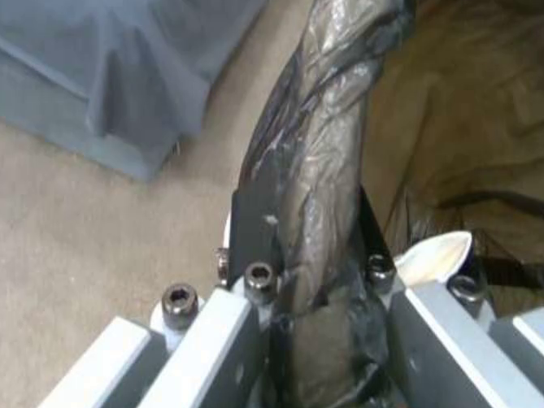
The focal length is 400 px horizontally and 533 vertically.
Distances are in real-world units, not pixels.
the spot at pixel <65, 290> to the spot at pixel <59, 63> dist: 25.0cm
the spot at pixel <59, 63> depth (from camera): 49.7cm
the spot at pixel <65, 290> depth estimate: 57.9cm
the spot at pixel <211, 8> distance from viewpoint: 61.1cm
